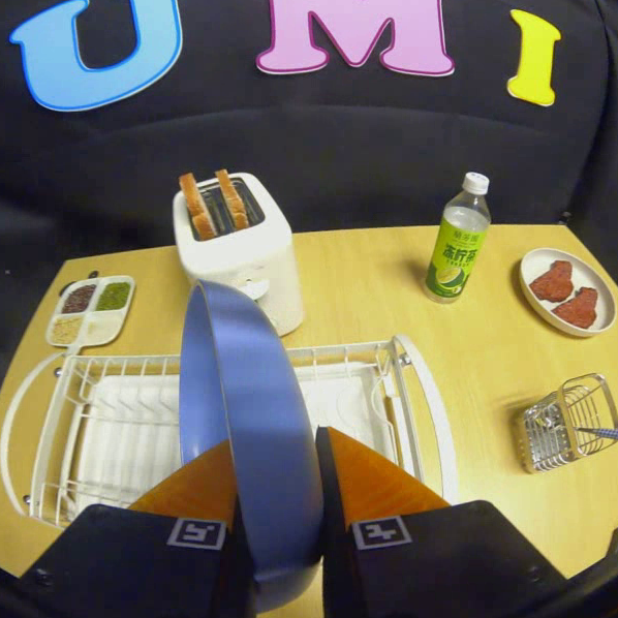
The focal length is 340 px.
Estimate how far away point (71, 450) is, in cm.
31.1
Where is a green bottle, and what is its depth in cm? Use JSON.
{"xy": [463, 230], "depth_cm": 37.2}
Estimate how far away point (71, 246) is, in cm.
63.3
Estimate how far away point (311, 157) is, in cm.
56.5
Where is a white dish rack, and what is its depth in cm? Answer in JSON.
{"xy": [109, 442], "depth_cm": 32.7}
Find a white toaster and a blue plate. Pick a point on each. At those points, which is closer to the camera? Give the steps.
White toaster: at (242, 258), depth ≈ 33.0 cm
Blue plate: at (242, 401), depth ≈ 9.6 cm
Depths: 9.6 < 33.0
Closer to the camera: blue plate
